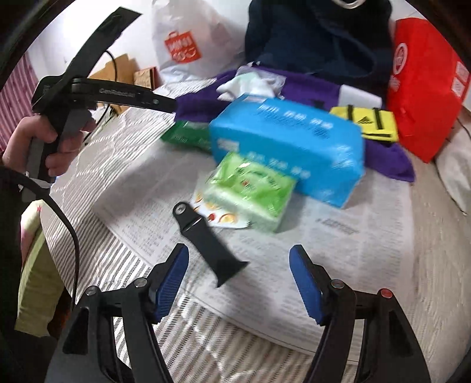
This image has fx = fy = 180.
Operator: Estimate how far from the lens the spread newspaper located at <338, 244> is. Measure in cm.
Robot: Estimated at 14.8 centimeters.
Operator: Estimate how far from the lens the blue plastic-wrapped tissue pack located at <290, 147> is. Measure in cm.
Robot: Estimated at 15.0 centimeters.
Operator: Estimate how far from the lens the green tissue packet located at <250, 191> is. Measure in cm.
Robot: Estimated at 15.2 centimeters.
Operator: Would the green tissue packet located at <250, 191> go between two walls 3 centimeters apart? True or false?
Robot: false
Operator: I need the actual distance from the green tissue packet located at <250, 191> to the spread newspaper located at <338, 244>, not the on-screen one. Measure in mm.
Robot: Best guess: 97 millimeters.
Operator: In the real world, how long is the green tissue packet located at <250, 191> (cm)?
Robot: Maybe 7.4 centimeters.
